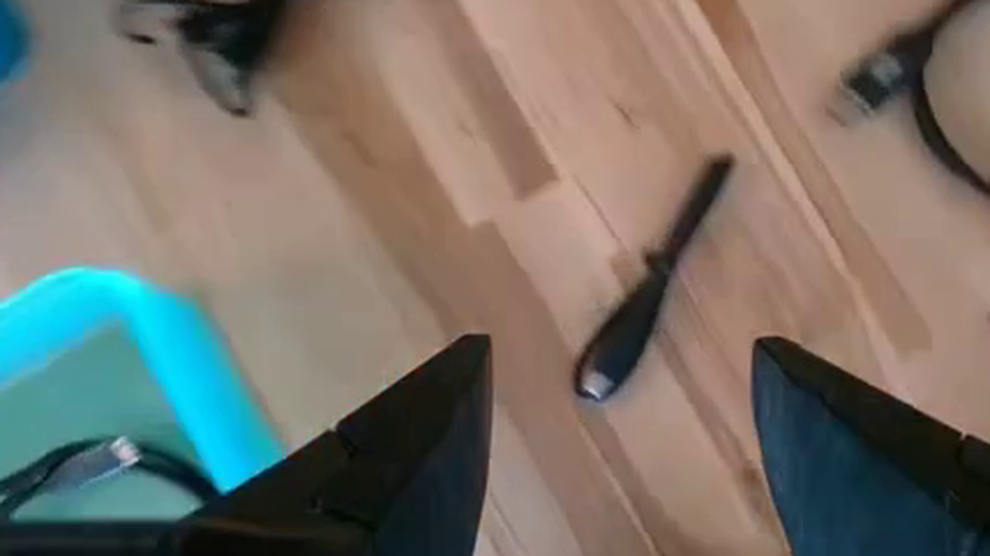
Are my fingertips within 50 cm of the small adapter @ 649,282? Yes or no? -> Yes.
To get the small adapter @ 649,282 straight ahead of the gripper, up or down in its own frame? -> Down.
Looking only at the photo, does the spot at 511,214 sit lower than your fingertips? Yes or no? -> No.
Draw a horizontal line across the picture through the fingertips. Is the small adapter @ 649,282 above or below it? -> Above.
